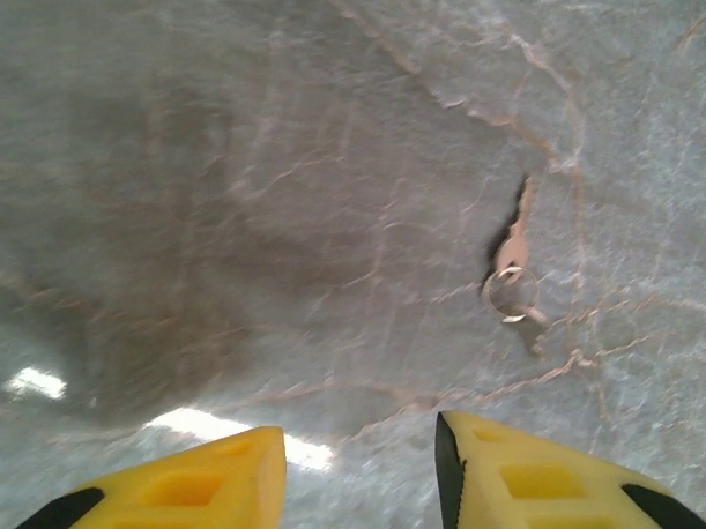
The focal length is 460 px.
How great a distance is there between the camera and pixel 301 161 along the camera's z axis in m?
0.102

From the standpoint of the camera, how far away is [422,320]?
0.125m

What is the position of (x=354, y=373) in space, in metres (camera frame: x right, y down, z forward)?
(0.000, 0.029, 0.121)

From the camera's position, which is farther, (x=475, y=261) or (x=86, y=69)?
(x=475, y=261)

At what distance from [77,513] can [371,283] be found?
2.98 inches

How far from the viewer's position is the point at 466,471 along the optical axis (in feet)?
0.225

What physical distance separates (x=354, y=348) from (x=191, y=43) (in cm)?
7.9

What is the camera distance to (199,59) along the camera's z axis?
8.9 centimetres

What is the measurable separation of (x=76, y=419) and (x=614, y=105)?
0.533 ft

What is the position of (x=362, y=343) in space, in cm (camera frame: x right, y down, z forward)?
(0.2, 2.1, 12.0)

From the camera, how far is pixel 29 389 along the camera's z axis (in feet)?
0.302

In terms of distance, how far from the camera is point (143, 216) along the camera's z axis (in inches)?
3.63

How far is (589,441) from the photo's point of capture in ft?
0.556

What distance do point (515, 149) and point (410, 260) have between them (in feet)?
0.139

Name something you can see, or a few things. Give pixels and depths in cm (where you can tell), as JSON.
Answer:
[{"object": "key", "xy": [514, 251], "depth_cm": 13.2}, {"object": "small ring", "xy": [512, 295]}]

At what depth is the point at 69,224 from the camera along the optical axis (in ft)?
0.287

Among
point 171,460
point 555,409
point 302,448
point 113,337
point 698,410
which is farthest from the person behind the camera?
point 698,410

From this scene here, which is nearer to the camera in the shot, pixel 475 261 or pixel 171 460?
pixel 171 460
